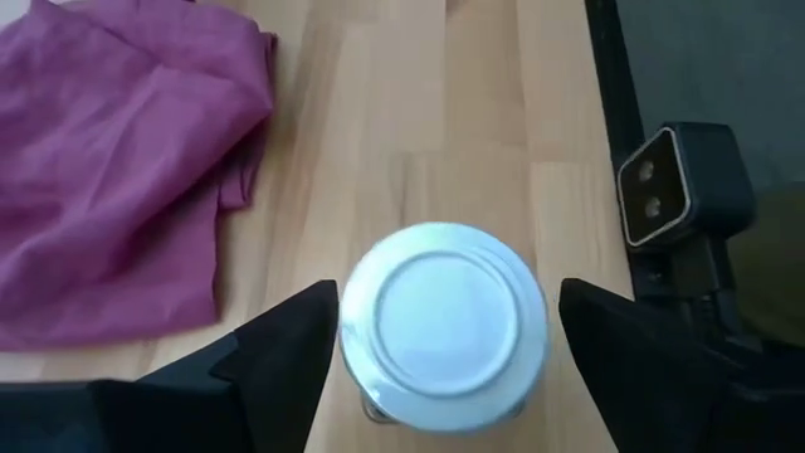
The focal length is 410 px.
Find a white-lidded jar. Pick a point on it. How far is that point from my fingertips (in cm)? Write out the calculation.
Where the fingertips would meet: pixel (443, 301), depth ≈ 11.0 cm
White-lidded jar: pixel (445, 318), depth ≈ 8.7 cm
Forward = object depth − fingertip depth = 8.7 − 11.0 = -2.3 cm
Right of the fingertips ≈ -0.2 cm
Down from the fingertips ≈ 0.0 cm
Distance = √(forward² + right² + down²) = √((-2.3)² + (-0.2)² + 0.0²) = 2.3 cm
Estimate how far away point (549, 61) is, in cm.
24.9
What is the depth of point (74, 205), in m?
0.20
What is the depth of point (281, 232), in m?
0.21
